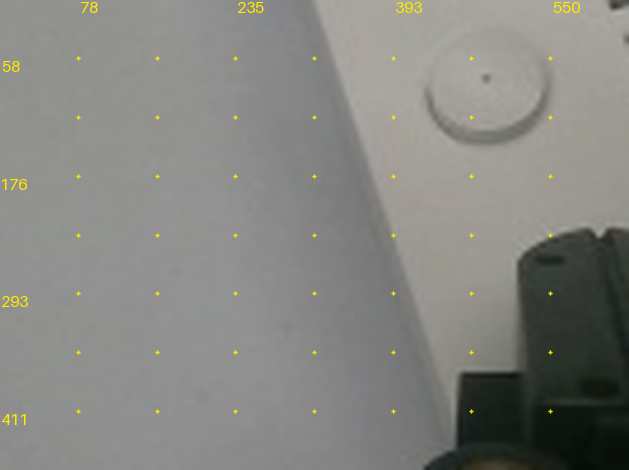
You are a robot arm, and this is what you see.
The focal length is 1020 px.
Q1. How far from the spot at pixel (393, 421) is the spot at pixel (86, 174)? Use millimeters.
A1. approximately 61 mm

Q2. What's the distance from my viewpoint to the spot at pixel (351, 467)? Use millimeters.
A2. approximately 138 mm

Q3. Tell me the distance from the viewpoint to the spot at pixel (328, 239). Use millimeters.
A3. approximately 152 mm

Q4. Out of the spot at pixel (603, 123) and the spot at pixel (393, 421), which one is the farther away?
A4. the spot at pixel (393, 421)

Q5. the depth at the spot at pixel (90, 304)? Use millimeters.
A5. approximately 154 mm

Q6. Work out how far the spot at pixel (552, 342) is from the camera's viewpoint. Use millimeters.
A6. approximately 78 mm

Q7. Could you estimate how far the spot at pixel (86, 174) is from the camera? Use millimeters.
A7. approximately 162 mm

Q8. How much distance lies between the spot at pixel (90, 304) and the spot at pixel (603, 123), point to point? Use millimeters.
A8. approximately 79 mm

